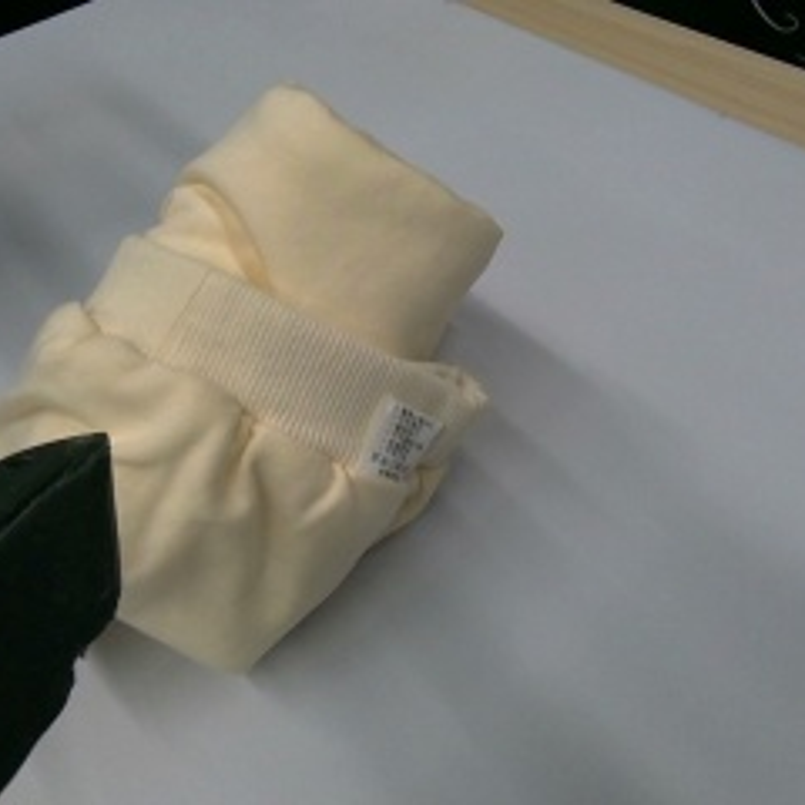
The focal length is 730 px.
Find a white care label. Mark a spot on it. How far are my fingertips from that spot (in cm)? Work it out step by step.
Where the fingertips would meet: pixel (455, 444), depth: about 11.2 cm
White care label: pixel (407, 431), depth: about 18.5 cm
Forward = object depth - fingertip depth = 18.5 - 11.2 = 7.3 cm
Right of the fingertips: about -0.6 cm
Down from the fingertips: about 0.1 cm
Total distance = sqrt(forward^2 + right^2 + down^2) = sqrt(7.3^2 + (-0.6)^2 + 0.1^2) = 7.3 cm
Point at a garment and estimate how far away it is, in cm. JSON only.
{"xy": [239, 353], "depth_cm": 17.2}
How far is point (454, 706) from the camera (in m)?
0.20
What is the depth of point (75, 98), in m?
0.43
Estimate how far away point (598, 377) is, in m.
0.26
